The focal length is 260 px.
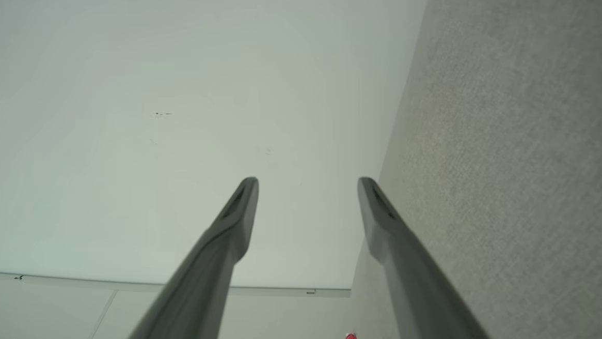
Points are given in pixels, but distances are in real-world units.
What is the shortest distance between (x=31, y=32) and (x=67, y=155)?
324 millimetres

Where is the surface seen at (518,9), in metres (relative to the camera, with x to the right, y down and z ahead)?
(0.146, -0.108, 0.160)

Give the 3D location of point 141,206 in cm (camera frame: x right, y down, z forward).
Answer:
(-51.3, 12.0, 81.1)

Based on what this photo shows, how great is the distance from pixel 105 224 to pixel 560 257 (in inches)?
43.95

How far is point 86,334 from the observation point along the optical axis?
81.0 centimetres

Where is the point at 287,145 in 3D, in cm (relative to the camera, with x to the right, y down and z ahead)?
(-3.5, -6.2, 65.2)

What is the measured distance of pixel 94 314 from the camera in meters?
0.868

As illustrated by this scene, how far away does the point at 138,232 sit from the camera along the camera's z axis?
0.884 meters

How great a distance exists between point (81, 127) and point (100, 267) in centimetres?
67.5

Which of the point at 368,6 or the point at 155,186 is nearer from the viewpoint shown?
the point at 368,6

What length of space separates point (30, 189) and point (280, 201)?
81.1cm

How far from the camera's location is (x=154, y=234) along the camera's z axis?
88.6cm

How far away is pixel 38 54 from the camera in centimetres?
55.2

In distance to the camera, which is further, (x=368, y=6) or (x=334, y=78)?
(x=334, y=78)

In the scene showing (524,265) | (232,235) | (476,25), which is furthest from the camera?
(476,25)

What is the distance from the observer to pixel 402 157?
34.9 centimetres

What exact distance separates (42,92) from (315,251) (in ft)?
2.925

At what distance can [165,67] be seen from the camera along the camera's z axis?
0.559 m

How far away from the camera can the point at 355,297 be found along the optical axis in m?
0.608

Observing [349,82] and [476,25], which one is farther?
[349,82]

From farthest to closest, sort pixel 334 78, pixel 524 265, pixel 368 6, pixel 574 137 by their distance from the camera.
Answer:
pixel 334 78, pixel 368 6, pixel 524 265, pixel 574 137

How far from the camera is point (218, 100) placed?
23.40 inches

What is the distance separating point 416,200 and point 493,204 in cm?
11.7
